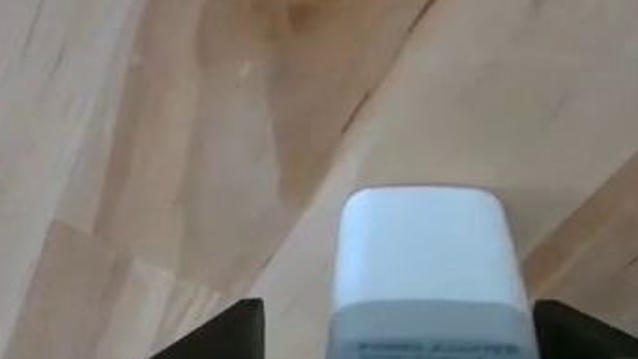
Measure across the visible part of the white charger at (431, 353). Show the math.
Real size ≈ 3.0 cm
Endpoints: (328, 353), (537, 353)
Size in pixels = 537 − 328 = 209 px
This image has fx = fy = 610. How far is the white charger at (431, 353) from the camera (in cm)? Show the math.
Depth = focal length × real size ÷ size in pixels = 610 × 3.0 ÷ 209 = 8.8 cm
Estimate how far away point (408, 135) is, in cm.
10.9
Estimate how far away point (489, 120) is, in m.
0.11
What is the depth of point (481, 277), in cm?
9.4
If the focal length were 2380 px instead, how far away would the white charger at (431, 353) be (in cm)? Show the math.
Depth = focal length × real size ÷ size in pixels = 2380 × 3.0 ÷ 209 = 34.2 cm
